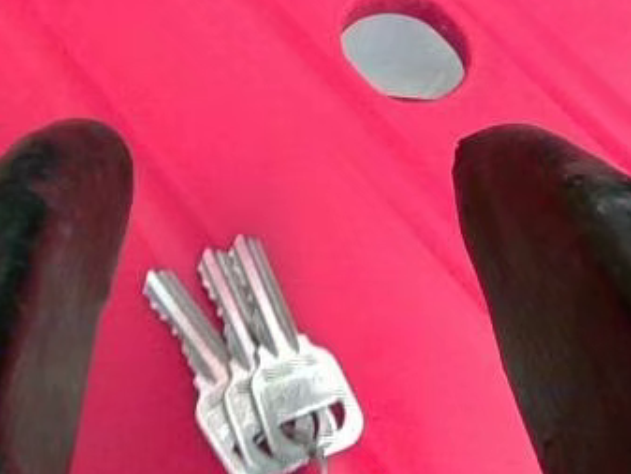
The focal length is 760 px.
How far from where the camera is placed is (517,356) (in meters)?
0.09

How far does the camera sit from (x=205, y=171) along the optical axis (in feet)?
0.55

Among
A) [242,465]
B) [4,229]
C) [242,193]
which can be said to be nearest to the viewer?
[4,229]

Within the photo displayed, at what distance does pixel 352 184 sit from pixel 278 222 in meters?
0.02

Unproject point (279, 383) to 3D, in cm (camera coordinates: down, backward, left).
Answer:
(2.7, -14.3, 0.7)

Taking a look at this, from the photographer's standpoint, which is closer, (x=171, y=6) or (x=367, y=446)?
(x=367, y=446)

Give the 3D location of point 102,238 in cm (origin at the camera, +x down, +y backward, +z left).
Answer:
(0.0, -8.5, 2.4)

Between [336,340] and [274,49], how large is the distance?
2.83 inches

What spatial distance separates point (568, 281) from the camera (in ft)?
0.23

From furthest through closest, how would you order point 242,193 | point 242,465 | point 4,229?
1. point 242,193
2. point 242,465
3. point 4,229

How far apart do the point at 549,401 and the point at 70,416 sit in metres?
0.05

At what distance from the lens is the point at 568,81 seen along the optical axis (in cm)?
17.6

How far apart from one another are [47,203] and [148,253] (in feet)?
0.30

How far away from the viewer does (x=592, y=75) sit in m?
0.18

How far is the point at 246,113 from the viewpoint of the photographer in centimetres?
17.2

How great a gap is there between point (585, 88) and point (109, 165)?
12.6cm

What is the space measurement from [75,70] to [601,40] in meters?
0.13

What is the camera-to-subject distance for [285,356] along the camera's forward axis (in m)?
0.15

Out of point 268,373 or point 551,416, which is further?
point 268,373

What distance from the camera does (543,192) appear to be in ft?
0.26

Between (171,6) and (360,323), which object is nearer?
(360,323)

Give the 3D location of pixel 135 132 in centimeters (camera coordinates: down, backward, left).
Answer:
(-2.4, -17.1, 4.2)

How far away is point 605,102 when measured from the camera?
17.4 cm
